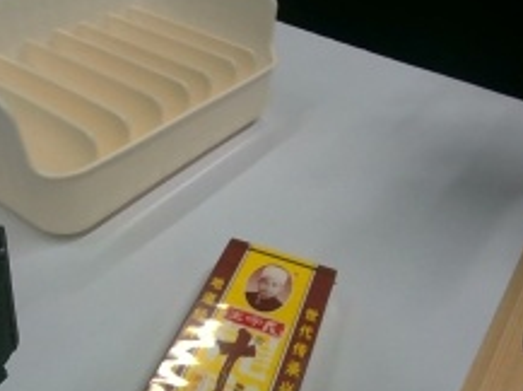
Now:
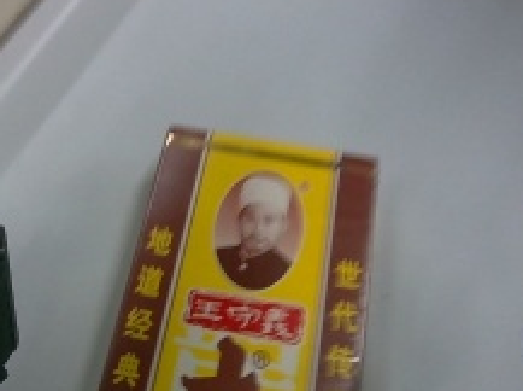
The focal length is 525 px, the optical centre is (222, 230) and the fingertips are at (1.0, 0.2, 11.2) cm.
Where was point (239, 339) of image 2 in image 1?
[249, 330]
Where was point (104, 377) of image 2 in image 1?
[179, 332]
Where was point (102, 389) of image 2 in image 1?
[176, 336]
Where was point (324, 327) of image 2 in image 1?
[294, 333]
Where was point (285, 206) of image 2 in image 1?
[284, 280]
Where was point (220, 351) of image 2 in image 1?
[239, 333]
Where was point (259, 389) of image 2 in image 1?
[255, 352]
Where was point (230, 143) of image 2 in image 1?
[260, 250]
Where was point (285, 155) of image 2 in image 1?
[288, 260]
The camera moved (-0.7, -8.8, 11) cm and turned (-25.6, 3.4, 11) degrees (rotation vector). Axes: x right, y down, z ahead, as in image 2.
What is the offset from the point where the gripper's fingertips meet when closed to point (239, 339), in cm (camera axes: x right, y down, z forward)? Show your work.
Same point in image 1: (249, 330)
Lens distortion: small
Without the rotation = (249, 330) rotated by (25.6, -3.4, -11) degrees = (213, 88)
Disparity in y = 88 - 339 = -251 px
Pixels from centre = 88 - 230 = -142 px
Depth = (focal length * move down - pixels from centre * move ahead) / disparity = (525 * (-8.8) - (-142) * 11) / (-251) = (-4620 - (-1562)) / (-251) = -3058 / (-251) = 12.2 cm
Right of the camera = (x - centre x) * depth / focal length = (239 - 222) * 12.2 / 525 = 0.4 cm
Down from the camera = (y - centre y) * depth / focal length = (339 - 230) * 12.2 / 525 = 2.5 cm
Offset = (right, down, depth) - fingertips = (0.4, 2.5, 12.2) - (1.0, 0.2, 11.2) = (-0.6, 2.3, 1.0) cm
Between the fingers? no
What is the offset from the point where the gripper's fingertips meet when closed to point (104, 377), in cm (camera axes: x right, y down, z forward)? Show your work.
Same point in image 1: (179, 332)
Lens distortion: small
Without the rotation = (179, 332) rotated by (25.6, -3.4, -11) degrees = (144, 104)
Disparity in y = 104 - 377 = -273 px
Pixels from centre = 104 - 230 = -126 px
Depth = (focal length * move down - pixels from centre * move ahead) / disparity = (525 * (-8.8) - (-126) * 11) / (-273) = (-4620 - (-1386)) / (-273) = -3234 / (-273) = 11.8 cm
Right of the camera = (x - centre x) * depth / focal length = (104 - 222) * 11.8 / 525 = -2.7 cm
Down from the camera = (y - centre y) * depth / focal length = (377 - 230) * 11.8 / 525 = 3.3 cm
Offset = (right, down, depth) - fingertips = (-2.7, 3.3, 11.8) - (1.0, 0.2, 11.2) = (-3.7, 3.1, 0.6) cm
Between the fingers? no
